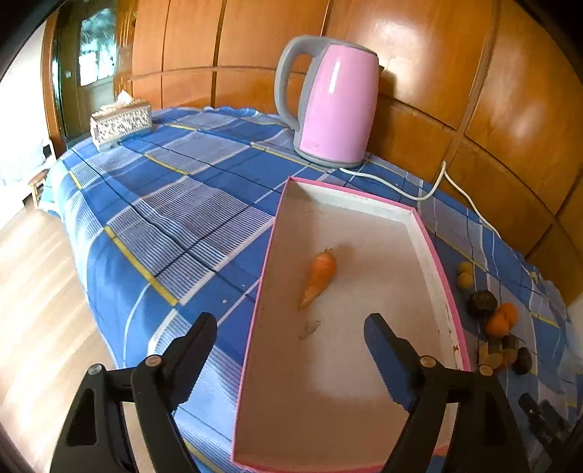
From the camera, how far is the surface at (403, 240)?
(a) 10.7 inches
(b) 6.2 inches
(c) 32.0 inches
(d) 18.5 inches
(a)

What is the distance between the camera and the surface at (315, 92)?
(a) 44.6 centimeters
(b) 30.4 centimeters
(b)

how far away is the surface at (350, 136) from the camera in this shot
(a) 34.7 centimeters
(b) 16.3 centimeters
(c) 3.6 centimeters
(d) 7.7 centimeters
(a)

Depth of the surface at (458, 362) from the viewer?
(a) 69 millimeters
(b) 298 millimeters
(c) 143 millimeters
(c)

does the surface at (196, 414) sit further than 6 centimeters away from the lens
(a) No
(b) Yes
(b)

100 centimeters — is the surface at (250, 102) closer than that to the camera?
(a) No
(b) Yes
(b)

